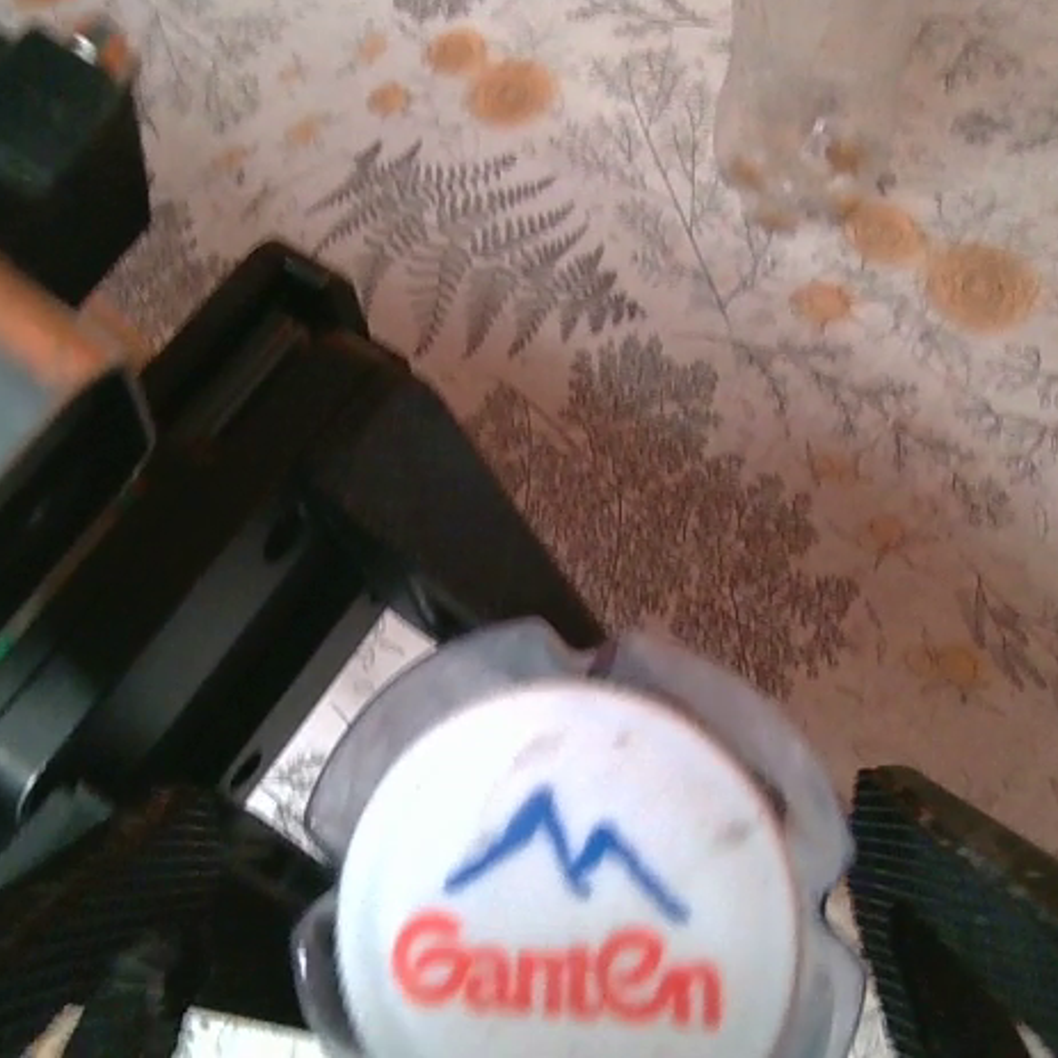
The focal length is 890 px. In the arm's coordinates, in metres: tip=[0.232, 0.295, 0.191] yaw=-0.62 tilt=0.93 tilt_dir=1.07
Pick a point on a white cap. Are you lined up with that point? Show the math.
White cap: at (565, 880)
Going straight down, the gripper lands at: (533, 815)
Error right in the image ≈ 0.007 m
Error up in the image ≈ -0.008 m
Image right, in the arm's axes = (cos(yaw), sin(yaw)) = (cos(-0.62), sin(-0.62)) = (0.814, -0.581)
Image up, in the arm's axes = (-sin(yaw), cos(yaw)) = (0.581, 0.814)
Move = error right · image right + error up · image up = 0.007 · (0.814, -0.581) + (-0.008) · (0.581, 0.814) = (0.001, -0.011) m
Target = tip + move = (0.232, 0.295) + (0.001, -0.011) = (0.233, 0.284) m
Length of the move = √(0.001² + (-0.011)²) = 0.011 m
Lined up (within 0.02 m)? 0.011 < 0.02, so yes
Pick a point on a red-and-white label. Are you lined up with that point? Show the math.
Red-and-white label: at (620, 979)
Going straight down, the gripper lands at: (533, 815)
Error right in the image ≈ 0.010 m
Error up in the image ≈ -0.015 m
Image right, in the arm's axes = (cos(yaw), sin(yaw)) = (cos(-0.62), sin(-0.62)) = (0.814, -0.581)
Image up, in the arm's axes = (-sin(yaw), cos(yaw)) = (0.581, 0.814)
Move = error right · image right + error up · image up = 0.010 · (0.814, -0.581) + (-0.015) · (0.581, 0.814) = (-0.001, -0.018) m
Target = tip + move = (0.232, 0.295) + (-0.001, -0.018) = (0.231, 0.277) m
Length of the move = √((-0.001)² + (-0.018)²) = 0.018 m
Lined up (within 0.02 m)? 0.018 < 0.02, so yes
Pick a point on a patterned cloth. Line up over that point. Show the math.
Patterned cloth: at (910, 458)
Going straight down, the gripper lands at: (533, 815)
Error right in the image ≈ 0.104 m
Error up in the image ≈ 0.135 m
Image right, in the arm's axes = (cos(yaw), sin(yaw)) = (cos(-0.62), sin(-0.62)) = (0.814, -0.581)
Image up, in the arm's axes = (-sin(yaw), cos(yaw)) = (0.581, 0.814)
Move = error right · image right + error up · image up = 0.104 · (0.814, -0.581) + 0.135 · (0.581, 0.814) = (0.163, 0.049) m
Target = tip + move = (0.232, 0.295) + (0.163, 0.049) = (0.395, 0.344) m
Length of the move = √(0.163² + 0.049²) = 0.170 m
Lined up already (within 0.02 m)? 0.170 ≥ 0.02, so no
